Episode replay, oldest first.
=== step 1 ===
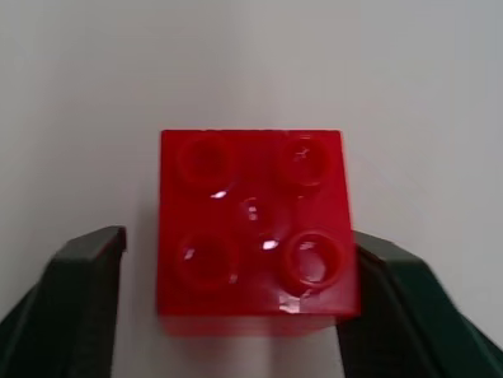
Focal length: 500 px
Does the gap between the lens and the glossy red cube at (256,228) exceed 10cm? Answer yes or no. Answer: No
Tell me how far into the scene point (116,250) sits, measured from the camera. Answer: About 9.2cm
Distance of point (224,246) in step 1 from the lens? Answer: About 7.8cm
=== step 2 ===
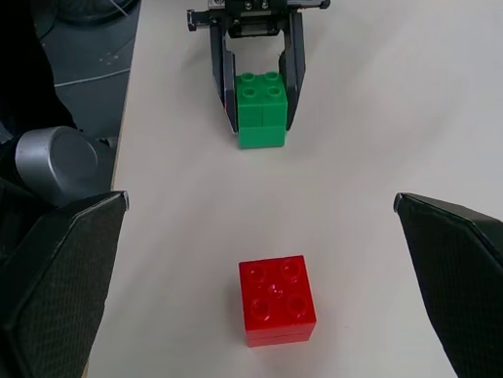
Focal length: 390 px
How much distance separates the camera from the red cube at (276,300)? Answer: About 16.8cm
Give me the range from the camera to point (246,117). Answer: About 23.2cm
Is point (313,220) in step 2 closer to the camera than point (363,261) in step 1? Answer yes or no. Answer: No
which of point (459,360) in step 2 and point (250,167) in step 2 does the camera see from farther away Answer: Point (250,167) in step 2
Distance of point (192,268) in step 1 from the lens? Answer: About 7.8cm
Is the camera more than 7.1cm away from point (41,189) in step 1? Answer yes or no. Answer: Yes
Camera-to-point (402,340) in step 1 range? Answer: About 6.9cm
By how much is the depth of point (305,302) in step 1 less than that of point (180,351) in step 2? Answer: 11.3cm
